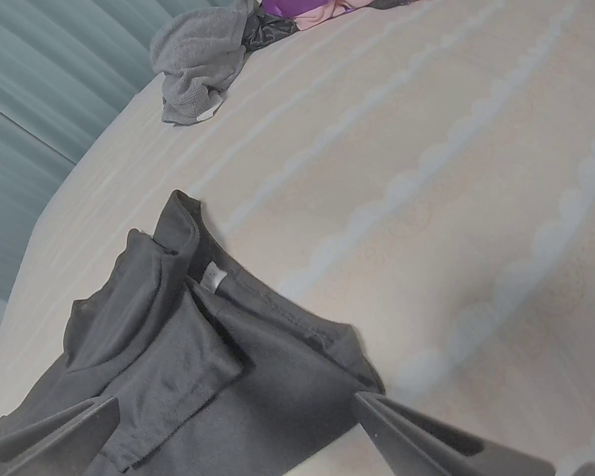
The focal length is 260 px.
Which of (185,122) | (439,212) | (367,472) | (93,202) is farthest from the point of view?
(93,202)

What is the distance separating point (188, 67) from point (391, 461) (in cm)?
41.6

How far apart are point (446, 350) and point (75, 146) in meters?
1.76

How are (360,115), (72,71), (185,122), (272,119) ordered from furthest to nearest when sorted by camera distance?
(72,71) > (185,122) > (272,119) > (360,115)

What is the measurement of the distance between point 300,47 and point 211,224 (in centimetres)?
28.4

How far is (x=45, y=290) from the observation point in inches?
13.40

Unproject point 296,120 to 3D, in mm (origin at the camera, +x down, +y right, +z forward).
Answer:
(-103, 3, 222)

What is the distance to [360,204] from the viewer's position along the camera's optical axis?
15.2 centimetres

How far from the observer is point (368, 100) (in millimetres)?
196

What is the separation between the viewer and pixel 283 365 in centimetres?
11.5

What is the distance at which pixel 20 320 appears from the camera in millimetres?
358

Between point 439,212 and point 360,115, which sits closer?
point 439,212

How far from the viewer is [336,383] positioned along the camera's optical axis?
104 millimetres

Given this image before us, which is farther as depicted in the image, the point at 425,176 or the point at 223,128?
the point at 223,128

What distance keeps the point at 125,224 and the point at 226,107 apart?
7.91 inches

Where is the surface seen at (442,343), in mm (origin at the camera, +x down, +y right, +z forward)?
(41, 63, 100)

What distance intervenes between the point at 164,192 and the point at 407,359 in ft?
0.91

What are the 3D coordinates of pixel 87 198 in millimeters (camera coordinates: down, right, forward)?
(-106, -461, 451)

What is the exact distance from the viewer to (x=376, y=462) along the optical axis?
8.2 centimetres

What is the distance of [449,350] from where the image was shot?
0.10 metres

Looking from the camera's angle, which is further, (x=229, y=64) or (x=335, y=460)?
(x=229, y=64)

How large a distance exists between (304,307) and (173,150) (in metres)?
0.30

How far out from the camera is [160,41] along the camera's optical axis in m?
0.33
